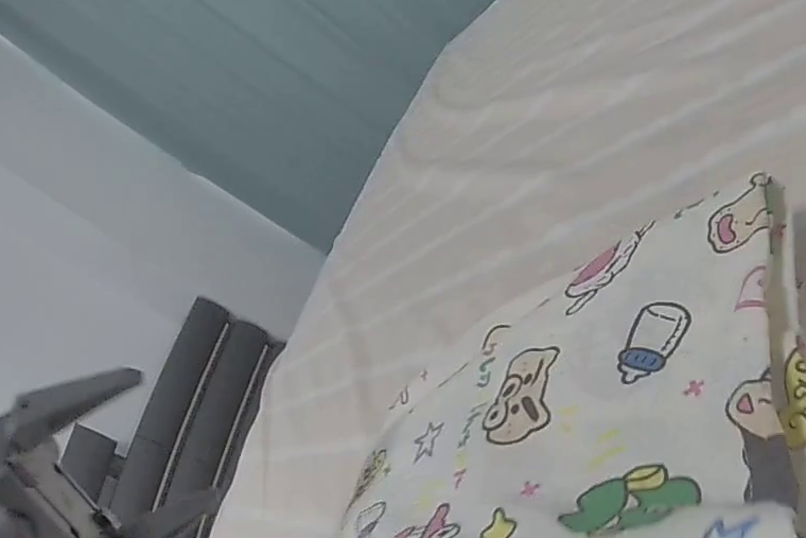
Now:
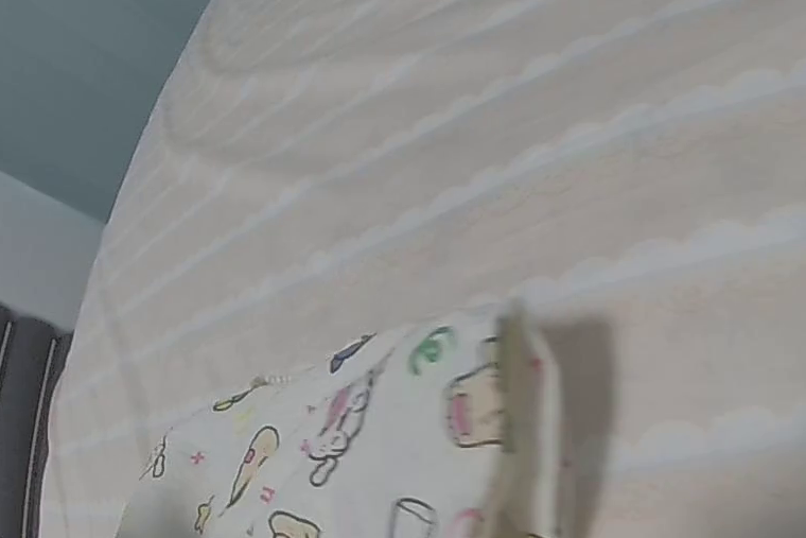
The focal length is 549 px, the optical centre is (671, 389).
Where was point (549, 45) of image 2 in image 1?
[768, 55]
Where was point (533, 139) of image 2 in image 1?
[760, 123]
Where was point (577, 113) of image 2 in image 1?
[798, 101]
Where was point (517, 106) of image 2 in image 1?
[742, 102]
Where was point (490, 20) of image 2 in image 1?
[712, 44]
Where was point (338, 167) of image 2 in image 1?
[575, 162]
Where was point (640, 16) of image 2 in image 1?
out of view
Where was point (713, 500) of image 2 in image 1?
out of view
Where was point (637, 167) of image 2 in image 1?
out of view
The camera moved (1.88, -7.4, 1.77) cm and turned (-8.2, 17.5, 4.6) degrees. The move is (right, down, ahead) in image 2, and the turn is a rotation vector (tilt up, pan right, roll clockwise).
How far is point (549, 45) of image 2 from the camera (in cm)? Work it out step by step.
Match in image 1: (768, 55)
Lens distortion: too large to triangulate
Depth by eye ≈ 29.0 cm
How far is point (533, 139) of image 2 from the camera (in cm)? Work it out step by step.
Match in image 1: (760, 123)
Lens distortion: too large to triangulate
Depth by eye ≈ 26.8 cm
